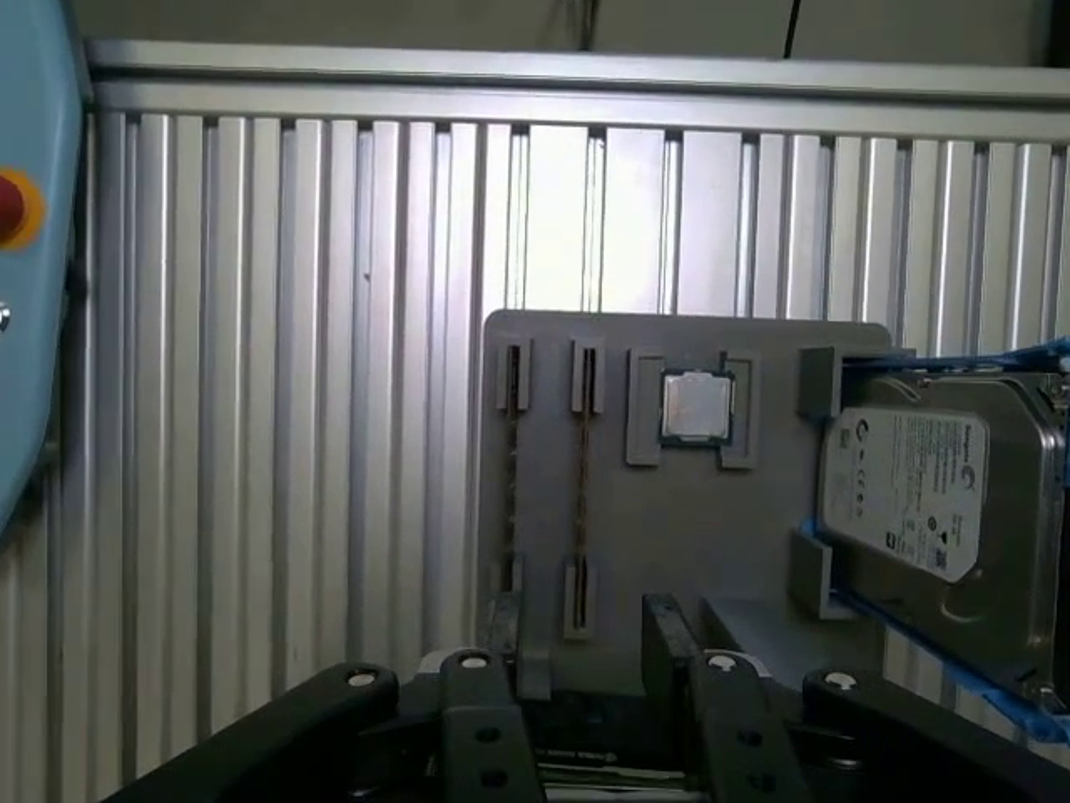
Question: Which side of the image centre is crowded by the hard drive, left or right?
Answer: right

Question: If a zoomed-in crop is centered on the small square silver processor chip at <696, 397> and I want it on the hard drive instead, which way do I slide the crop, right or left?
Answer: right

